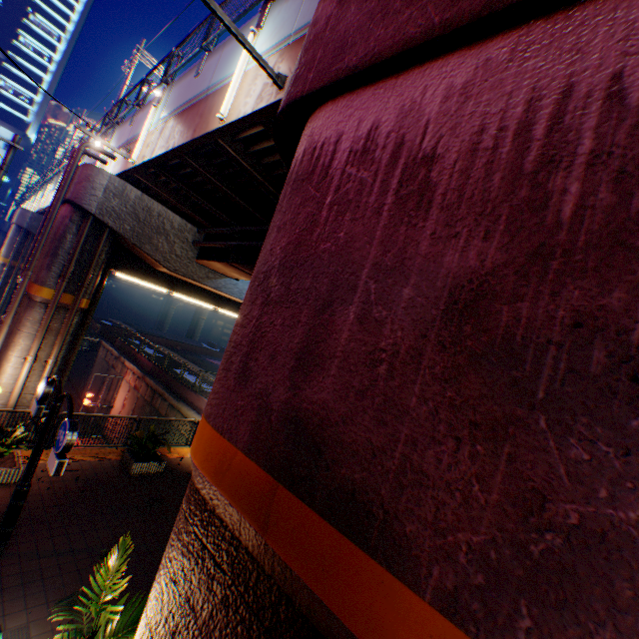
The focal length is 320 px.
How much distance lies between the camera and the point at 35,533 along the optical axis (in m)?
7.00

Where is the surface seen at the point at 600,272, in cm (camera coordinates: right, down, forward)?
(107, -18, 122)

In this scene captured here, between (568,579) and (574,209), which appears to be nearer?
(568,579)

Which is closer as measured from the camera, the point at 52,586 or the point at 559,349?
the point at 559,349

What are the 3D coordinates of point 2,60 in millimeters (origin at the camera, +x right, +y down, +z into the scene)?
(-48648, -39761, 49031)

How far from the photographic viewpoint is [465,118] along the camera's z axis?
5.87 feet

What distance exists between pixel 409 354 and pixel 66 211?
1298 cm

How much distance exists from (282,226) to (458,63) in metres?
1.56

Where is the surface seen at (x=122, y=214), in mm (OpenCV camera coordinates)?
(-6683, -3570, 10828)

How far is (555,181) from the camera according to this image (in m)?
1.41

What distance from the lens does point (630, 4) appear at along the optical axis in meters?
1.42

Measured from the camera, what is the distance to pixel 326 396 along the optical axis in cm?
185

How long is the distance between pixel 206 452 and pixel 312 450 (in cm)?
104

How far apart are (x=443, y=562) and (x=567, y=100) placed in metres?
2.09

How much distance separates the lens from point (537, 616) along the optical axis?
1.07 meters

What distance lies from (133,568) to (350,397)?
8.32 m

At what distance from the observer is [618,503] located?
1.02 metres

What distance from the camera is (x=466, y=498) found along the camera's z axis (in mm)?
1284

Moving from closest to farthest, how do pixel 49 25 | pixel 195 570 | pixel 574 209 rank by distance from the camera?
pixel 574 209 < pixel 195 570 < pixel 49 25

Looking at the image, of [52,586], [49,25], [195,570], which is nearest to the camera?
[195,570]

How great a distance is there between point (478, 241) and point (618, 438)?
942mm

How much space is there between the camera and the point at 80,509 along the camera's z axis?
8.13m

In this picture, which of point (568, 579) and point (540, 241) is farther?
point (540, 241)
